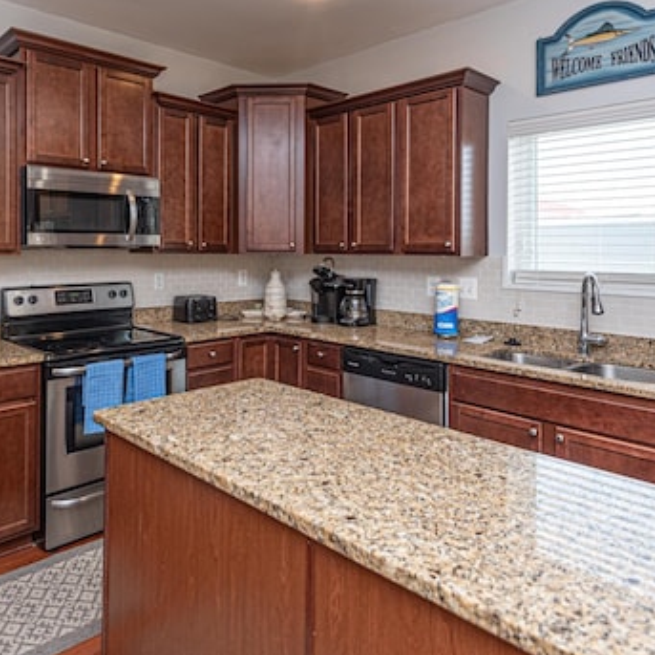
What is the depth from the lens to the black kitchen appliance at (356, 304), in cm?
391.6
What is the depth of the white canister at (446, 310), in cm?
345.5
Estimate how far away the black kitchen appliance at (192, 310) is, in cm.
406.2
